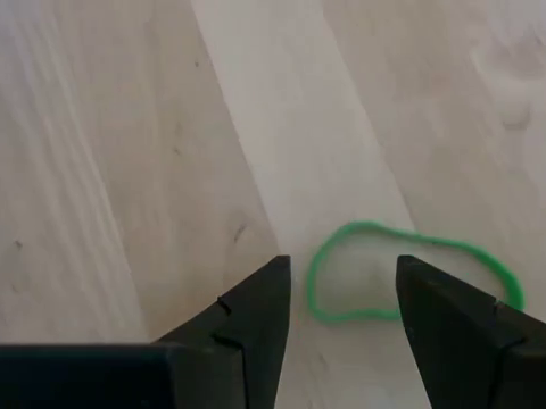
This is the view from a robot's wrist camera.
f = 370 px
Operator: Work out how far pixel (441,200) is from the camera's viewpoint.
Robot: 0.126 m.
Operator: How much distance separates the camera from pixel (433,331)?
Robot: 0.078 m.
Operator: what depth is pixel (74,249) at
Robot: 0.127 m.
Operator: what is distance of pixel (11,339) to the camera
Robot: 0.122 m.
